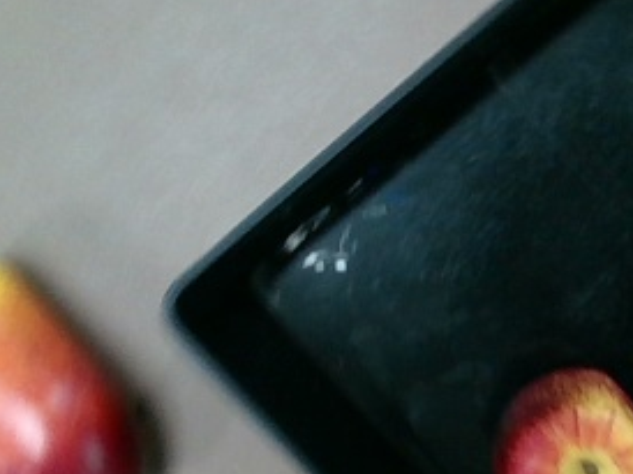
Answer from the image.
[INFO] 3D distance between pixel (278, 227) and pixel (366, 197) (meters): 0.071
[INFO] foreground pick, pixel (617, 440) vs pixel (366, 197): pixel (617, 440)
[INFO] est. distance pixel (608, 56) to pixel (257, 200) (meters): 0.166
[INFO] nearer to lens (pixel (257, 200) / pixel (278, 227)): pixel (278, 227)
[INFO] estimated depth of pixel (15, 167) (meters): 0.407
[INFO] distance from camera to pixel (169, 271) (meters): 0.406
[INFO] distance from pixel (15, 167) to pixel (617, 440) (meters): 0.275
